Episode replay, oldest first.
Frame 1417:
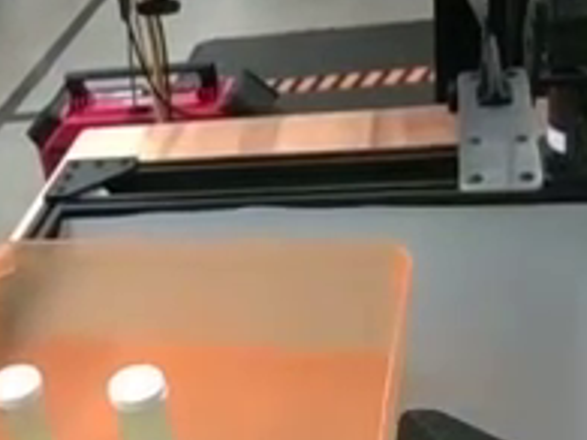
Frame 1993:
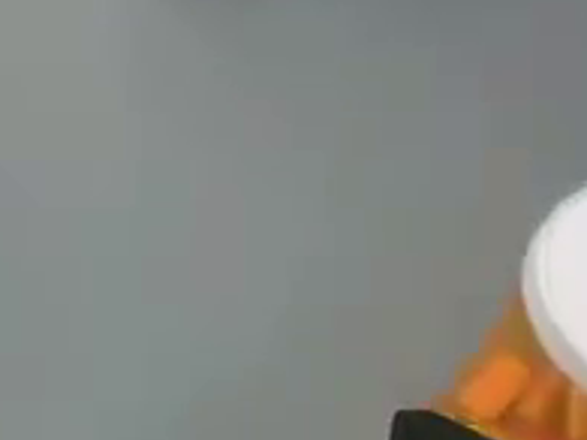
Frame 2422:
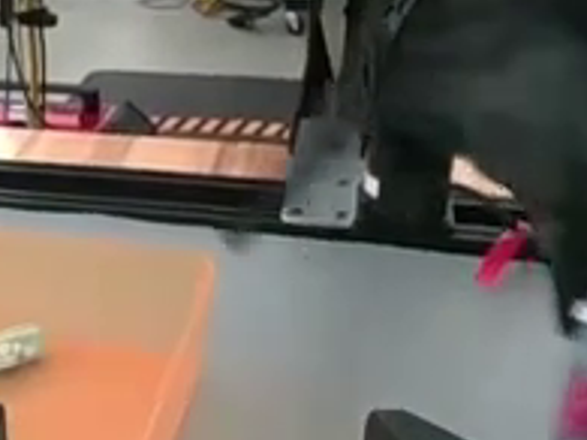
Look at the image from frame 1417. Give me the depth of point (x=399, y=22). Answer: ~325.1 centimetres
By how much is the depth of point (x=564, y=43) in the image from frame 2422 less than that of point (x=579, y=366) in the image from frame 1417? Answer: 15.7 centimetres
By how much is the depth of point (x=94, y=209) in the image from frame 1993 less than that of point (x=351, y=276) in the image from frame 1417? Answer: 29.6 centimetres
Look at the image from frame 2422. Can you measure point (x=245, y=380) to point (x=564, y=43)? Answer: ~26.1 centimetres
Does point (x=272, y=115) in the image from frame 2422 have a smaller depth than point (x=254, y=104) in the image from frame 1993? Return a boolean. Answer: false
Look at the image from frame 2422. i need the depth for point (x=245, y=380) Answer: ~54.4 centimetres
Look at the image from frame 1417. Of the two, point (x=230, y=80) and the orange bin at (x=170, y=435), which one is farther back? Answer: point (x=230, y=80)
